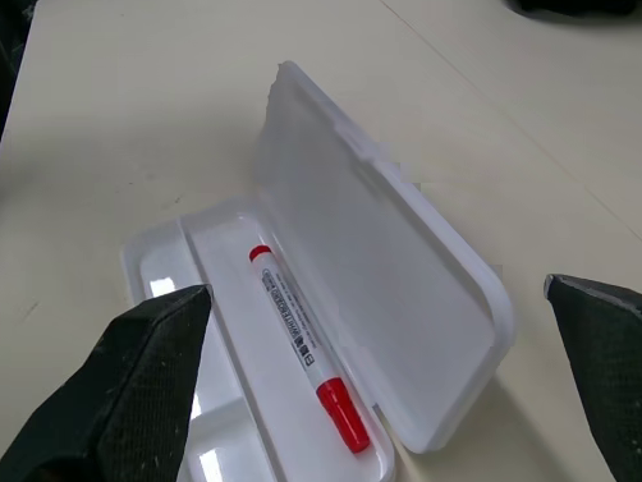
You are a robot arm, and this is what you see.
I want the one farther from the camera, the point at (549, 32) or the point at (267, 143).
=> the point at (549, 32)
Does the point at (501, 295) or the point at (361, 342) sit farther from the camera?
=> the point at (361, 342)
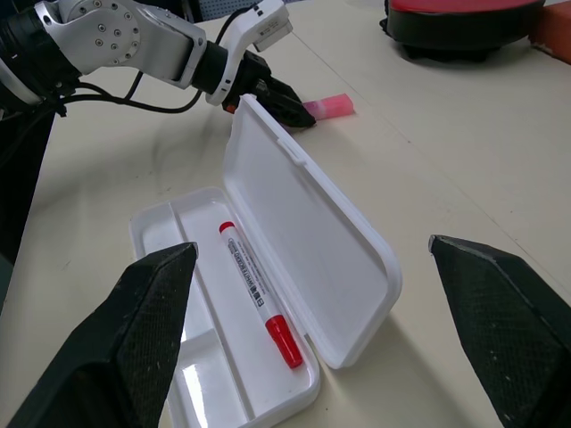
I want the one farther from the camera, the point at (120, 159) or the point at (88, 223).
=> the point at (120, 159)
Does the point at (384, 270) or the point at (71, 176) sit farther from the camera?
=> the point at (71, 176)
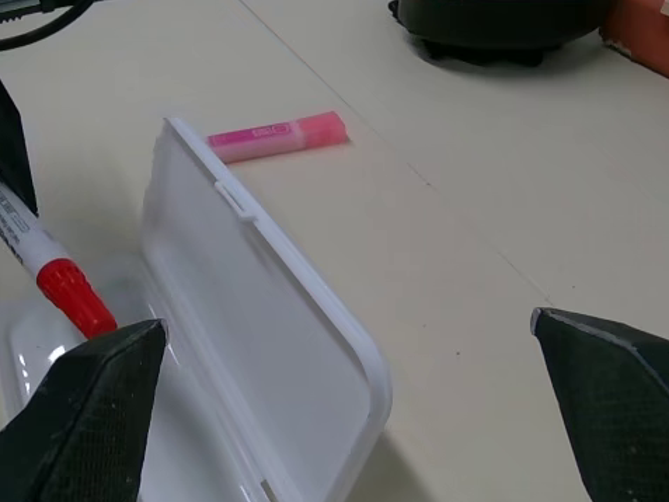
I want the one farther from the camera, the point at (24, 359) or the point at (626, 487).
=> the point at (24, 359)
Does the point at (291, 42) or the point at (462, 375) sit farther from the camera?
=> the point at (291, 42)
